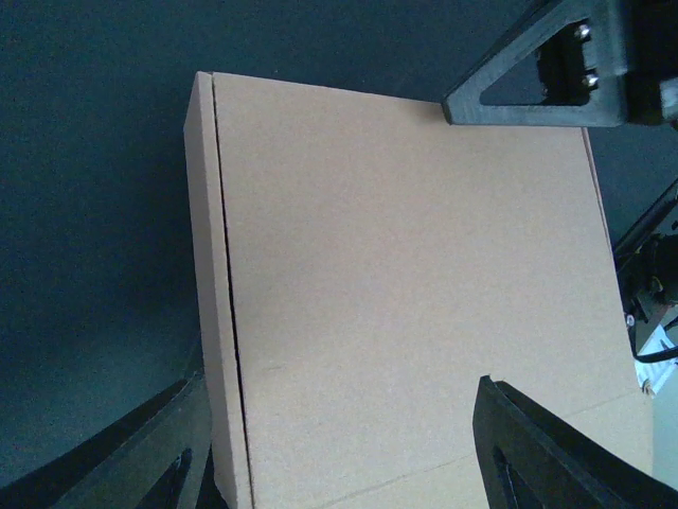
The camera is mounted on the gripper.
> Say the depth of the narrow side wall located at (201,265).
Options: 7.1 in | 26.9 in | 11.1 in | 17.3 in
7.1 in
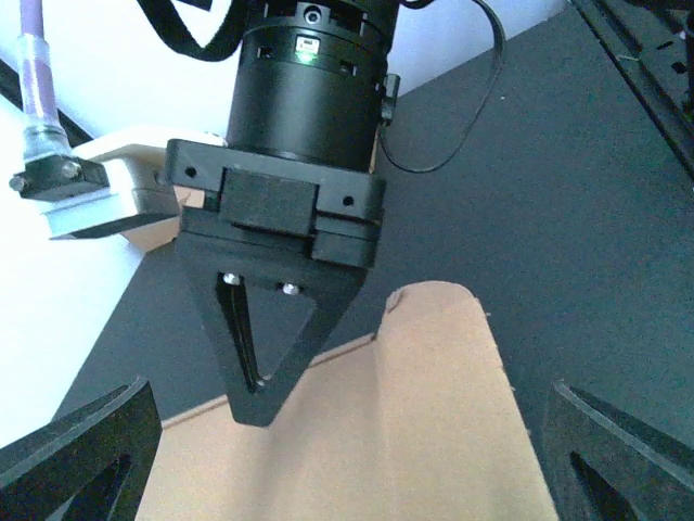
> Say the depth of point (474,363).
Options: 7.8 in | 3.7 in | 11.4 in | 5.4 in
7.8 in
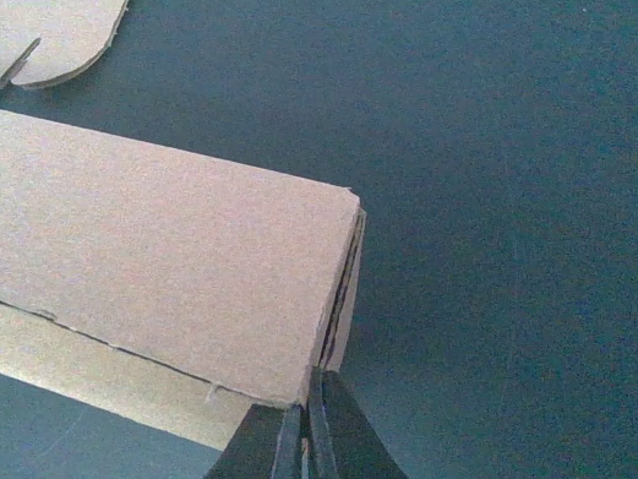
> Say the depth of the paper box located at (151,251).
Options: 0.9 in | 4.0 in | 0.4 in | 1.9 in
4.0 in
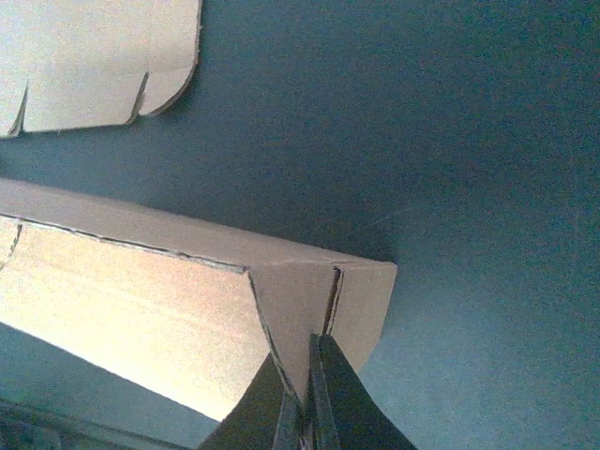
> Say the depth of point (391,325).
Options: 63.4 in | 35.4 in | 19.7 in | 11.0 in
11.0 in
